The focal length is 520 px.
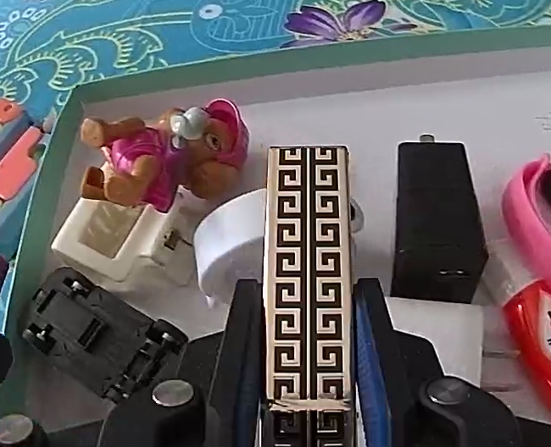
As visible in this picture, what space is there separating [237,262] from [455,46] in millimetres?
158

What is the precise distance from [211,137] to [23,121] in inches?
5.12

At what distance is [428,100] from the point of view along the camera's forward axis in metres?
0.25

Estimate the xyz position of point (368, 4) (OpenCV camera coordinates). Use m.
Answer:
(0.057, -0.134, 0.295)

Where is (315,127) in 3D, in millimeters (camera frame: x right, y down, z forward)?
(19, -46, 247)

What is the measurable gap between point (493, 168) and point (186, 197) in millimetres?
140

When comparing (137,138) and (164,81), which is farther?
(164,81)

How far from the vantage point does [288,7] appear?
0.30 meters

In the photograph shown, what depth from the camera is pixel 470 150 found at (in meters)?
0.23

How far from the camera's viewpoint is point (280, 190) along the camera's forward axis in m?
0.13

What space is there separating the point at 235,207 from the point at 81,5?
0.25 meters

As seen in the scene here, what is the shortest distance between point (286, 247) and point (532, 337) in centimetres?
9.9

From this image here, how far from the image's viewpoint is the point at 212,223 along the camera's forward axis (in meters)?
0.18

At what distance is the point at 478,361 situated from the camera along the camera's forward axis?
0.15 metres

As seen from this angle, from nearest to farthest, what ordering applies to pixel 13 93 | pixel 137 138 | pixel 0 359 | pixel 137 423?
1. pixel 137 423
2. pixel 0 359
3. pixel 137 138
4. pixel 13 93

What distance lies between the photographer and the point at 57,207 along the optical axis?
0.739 feet

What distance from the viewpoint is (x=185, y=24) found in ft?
1.00

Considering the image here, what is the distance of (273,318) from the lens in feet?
0.37

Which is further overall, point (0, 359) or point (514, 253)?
point (514, 253)

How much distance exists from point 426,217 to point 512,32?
0.13 meters

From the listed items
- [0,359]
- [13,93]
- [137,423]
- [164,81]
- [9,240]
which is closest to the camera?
[137,423]

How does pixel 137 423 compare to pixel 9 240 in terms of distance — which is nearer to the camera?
pixel 137 423

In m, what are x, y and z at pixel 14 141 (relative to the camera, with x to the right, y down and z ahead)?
(-0.146, -0.042, 0.262)
